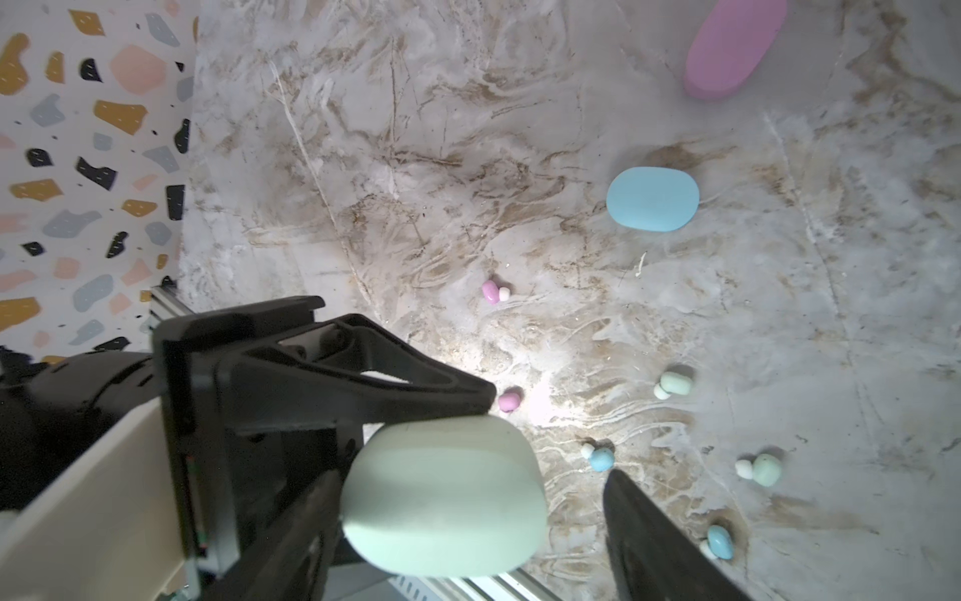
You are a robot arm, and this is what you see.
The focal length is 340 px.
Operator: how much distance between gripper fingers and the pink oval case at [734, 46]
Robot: It measures 11.1 inches.
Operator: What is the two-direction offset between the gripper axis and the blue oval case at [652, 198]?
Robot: You'd move 5.1 inches to the right and 1.5 inches up.
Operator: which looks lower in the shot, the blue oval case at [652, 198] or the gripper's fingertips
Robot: In the shot, the gripper's fingertips appear lower than the blue oval case at [652, 198].
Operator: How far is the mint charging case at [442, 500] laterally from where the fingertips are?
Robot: 0.3 inches to the left or so.
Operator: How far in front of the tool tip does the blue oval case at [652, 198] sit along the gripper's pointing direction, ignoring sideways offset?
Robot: About 7.0 inches along the axis.
